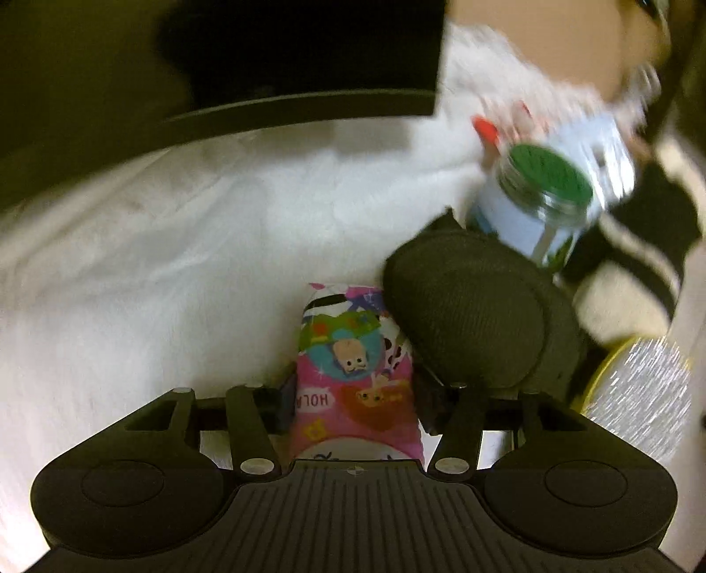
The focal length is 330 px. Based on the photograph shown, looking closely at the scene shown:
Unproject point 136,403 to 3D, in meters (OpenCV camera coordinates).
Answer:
(-0.094, 0.046, 0.114)

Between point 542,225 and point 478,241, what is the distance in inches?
1.65

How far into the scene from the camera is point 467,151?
0.858ft

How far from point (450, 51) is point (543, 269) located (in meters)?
0.197

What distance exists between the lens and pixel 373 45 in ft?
0.429

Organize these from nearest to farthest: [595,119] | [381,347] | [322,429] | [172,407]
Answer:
[172,407] < [322,429] < [381,347] < [595,119]

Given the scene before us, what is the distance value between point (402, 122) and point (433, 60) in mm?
86

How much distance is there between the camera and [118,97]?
3.98 inches

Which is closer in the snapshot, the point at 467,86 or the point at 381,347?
the point at 381,347

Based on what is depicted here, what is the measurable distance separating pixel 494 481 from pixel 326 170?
0.209 metres

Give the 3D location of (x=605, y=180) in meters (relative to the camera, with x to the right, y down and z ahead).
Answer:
(0.190, -0.088, 0.187)

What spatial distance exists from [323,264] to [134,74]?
0.155m

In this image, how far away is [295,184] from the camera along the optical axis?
0.212 metres

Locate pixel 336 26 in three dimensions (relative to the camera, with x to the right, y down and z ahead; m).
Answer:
(-0.009, -0.127, 0.118)

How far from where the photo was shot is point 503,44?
0.765 ft

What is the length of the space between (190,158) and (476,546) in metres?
0.228

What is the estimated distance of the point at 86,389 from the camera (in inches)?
4.37

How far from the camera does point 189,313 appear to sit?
0.138m

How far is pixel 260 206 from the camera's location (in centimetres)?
20.3

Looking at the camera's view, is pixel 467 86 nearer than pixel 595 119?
No

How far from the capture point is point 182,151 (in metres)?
0.175

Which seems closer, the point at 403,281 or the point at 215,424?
the point at 215,424

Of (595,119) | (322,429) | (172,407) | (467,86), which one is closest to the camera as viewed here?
(172,407)
